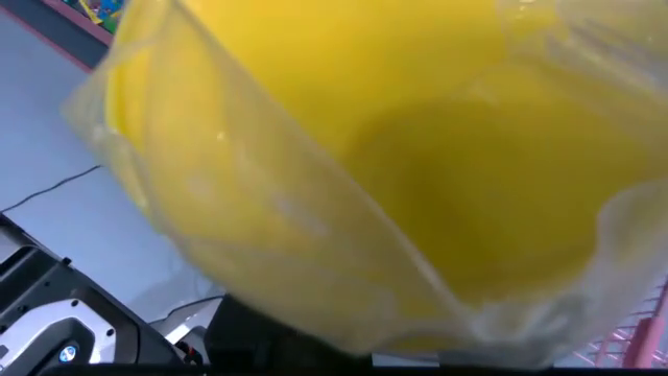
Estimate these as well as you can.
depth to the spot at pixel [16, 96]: 1.63 m
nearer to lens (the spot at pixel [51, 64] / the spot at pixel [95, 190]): The spot at pixel [95, 190]
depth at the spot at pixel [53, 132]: 1.55 m
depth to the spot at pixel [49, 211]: 1.43 m
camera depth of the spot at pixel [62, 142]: 1.52 m
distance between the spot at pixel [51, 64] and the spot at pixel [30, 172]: 0.62 m
